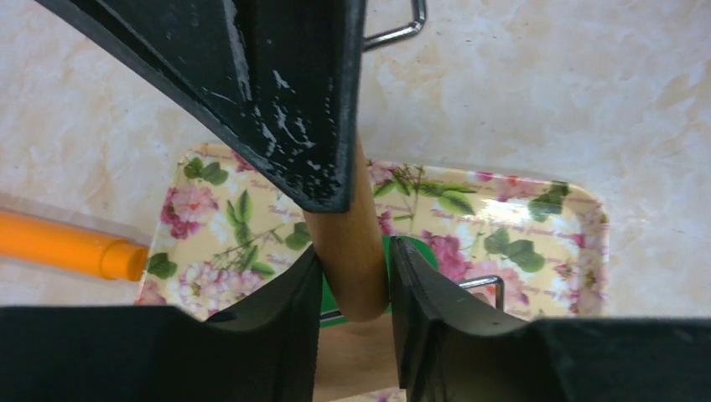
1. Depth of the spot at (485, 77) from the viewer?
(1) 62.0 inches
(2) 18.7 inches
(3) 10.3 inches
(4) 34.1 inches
(3)
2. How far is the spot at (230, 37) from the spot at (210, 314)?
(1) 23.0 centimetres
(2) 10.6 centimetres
(1)
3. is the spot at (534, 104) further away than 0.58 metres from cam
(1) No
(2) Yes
(1)
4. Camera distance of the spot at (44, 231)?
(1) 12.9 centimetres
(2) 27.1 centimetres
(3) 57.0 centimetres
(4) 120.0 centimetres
(2)
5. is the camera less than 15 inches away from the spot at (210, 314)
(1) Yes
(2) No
(1)
